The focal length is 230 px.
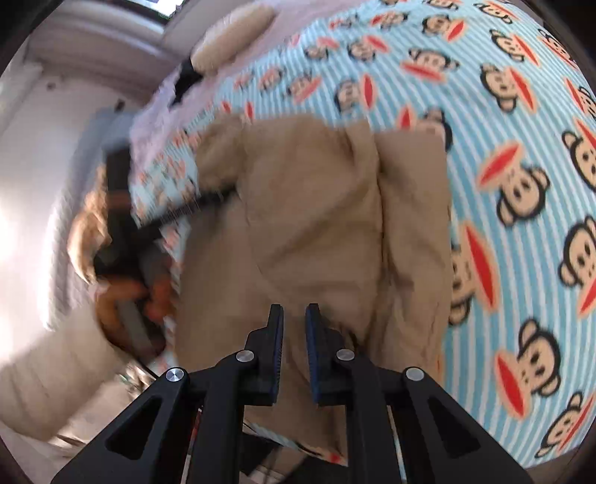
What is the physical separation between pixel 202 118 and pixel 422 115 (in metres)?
0.565

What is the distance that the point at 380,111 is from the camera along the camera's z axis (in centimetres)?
22.4

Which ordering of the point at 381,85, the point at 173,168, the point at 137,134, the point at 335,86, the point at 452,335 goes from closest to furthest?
the point at 452,335
the point at 381,85
the point at 335,86
the point at 173,168
the point at 137,134

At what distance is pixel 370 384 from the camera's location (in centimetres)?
6.1

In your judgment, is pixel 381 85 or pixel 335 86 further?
pixel 335 86

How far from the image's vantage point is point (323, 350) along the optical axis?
0.274 ft

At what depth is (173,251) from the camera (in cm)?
45.0

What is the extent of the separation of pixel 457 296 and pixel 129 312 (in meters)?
0.284

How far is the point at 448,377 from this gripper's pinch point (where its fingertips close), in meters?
0.141

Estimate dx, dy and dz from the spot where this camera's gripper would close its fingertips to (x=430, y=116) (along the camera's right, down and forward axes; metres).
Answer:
(0.151, -0.188, 0.053)

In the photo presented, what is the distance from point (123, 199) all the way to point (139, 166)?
46.31 inches

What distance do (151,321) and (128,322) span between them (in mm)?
24

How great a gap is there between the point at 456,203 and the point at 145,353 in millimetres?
321

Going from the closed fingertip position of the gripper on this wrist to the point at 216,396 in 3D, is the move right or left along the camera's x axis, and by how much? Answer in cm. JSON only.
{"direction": "left", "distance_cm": 2.4}

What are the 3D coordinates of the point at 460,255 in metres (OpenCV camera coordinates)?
(0.140, 0.000, 0.153)

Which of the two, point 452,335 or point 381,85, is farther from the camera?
point 381,85

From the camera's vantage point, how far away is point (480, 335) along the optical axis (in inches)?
5.00

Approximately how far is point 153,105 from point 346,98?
1505mm

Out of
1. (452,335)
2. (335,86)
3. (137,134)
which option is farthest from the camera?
(137,134)

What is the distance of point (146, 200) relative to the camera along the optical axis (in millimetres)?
689

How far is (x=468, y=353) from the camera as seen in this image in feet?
0.424

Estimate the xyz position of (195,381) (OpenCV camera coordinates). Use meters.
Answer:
(-0.035, 0.046, 0.069)

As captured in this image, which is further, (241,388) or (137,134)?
(137,134)

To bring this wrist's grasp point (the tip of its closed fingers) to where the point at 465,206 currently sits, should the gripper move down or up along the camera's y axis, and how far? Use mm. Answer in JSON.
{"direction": "up", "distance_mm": 79}

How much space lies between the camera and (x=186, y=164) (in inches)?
21.43

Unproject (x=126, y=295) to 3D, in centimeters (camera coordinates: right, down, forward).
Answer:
(-14.9, 3.6, 16.6)

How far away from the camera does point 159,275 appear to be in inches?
7.40
